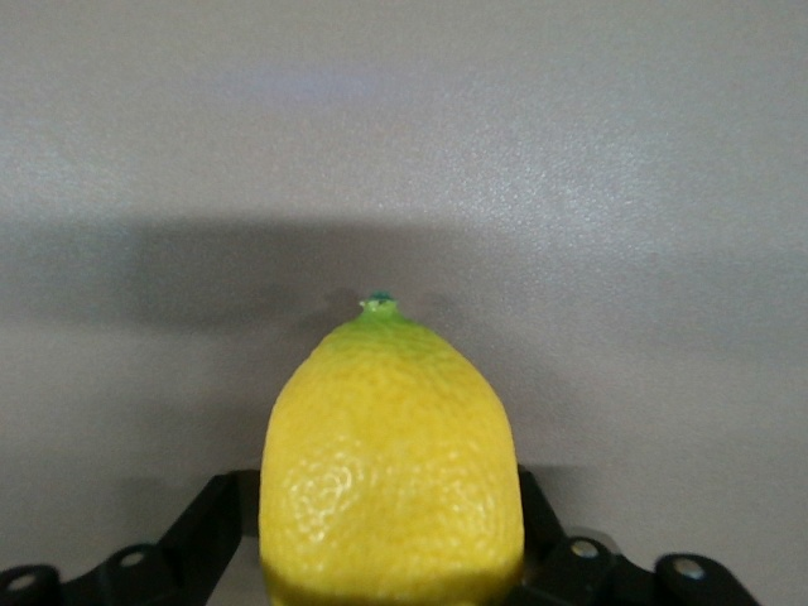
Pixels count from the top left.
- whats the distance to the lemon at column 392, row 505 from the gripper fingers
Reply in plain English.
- I'd put it at 8.3 centimetres.
